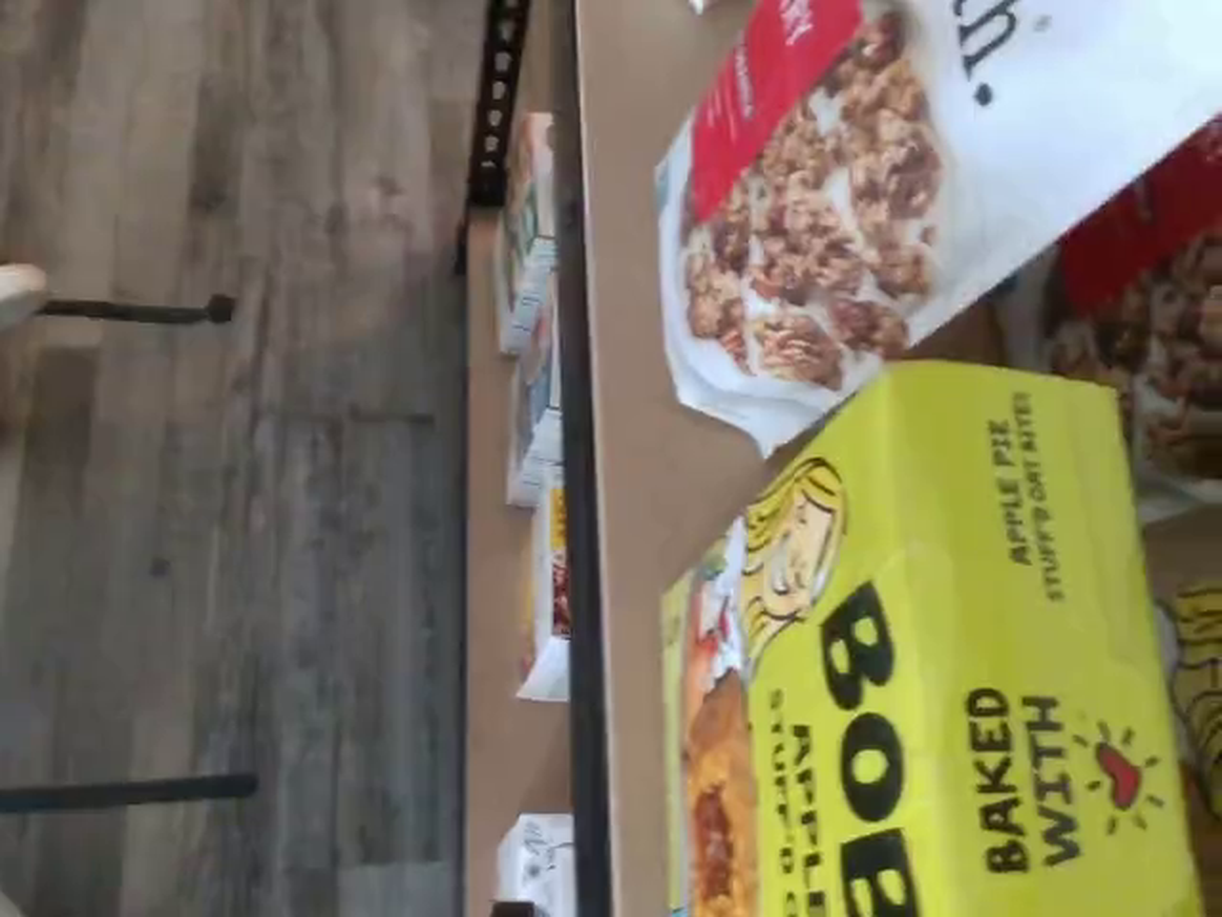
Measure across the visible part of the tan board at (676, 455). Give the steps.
True size: about 5.3 cm
Edges: (596, 459), (756, 452)
Size in the image = sqrt((756 - 596)^2 + (459 - 452)^2) = 160 px
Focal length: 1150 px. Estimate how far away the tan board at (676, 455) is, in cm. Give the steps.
Depth = focal length * true size / size in the image = 1150 * 5.3 / 160 = 38.1 cm
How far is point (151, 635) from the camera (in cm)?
101.1
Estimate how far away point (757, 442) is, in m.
0.378
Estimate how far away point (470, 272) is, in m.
1.135
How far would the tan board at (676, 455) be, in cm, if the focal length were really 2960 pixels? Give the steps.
Depth = focal length * true size / size in the image = 2960 * 5.3 / 160 = 98.0 cm
